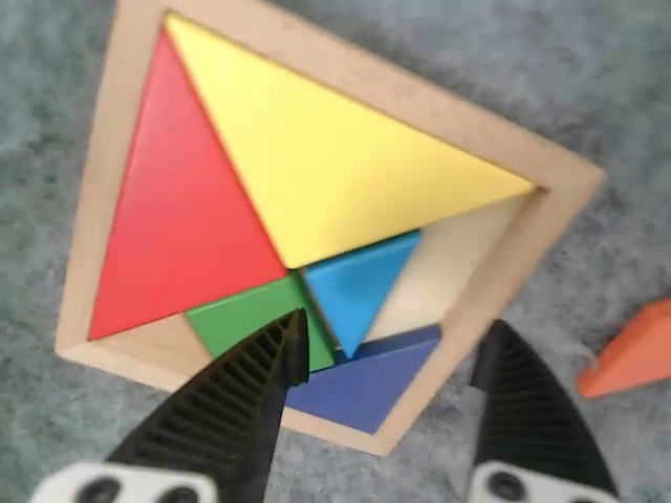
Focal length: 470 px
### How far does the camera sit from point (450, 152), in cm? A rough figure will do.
It's roughly 12 cm from the lens.

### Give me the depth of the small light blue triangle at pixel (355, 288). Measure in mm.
The depth is 138 mm.

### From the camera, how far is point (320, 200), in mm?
It's 123 mm away.

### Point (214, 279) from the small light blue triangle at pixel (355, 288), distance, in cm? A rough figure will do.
approx 4 cm

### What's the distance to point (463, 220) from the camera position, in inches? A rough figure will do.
It's about 5 in away.

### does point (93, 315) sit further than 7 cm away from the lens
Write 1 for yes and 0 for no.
1

